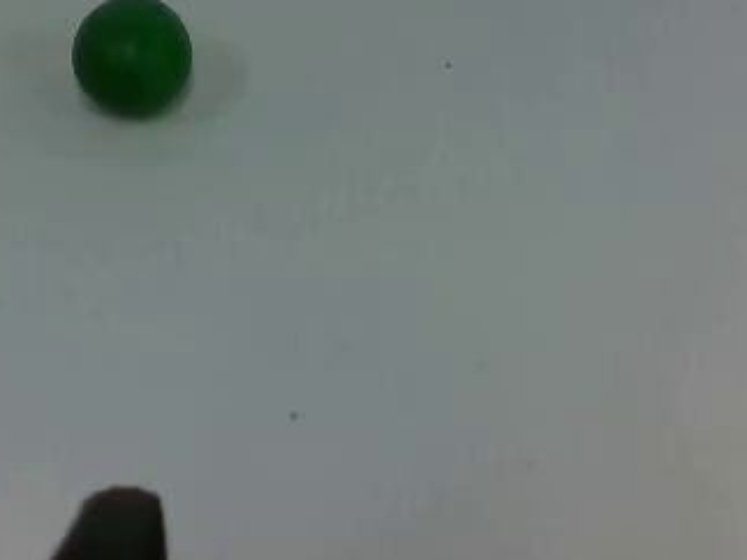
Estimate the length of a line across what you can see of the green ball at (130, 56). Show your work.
True size ≈ 4.3 cm
Edge pixels: (72, 56), (190, 56)
Size in the image = 190 − 72 = 118 px
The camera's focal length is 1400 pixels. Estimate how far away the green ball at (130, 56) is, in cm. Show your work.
Distance = focal length × true size ÷ size in the image = 1400 × 4.3 ÷ 118 = 51.0 cm
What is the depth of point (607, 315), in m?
0.471
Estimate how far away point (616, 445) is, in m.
0.439
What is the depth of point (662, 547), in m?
0.416
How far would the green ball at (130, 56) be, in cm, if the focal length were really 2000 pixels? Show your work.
Distance = focal length × true size ÷ size in the image = 2000 × 4.3 ÷ 118 = 72.9 cm
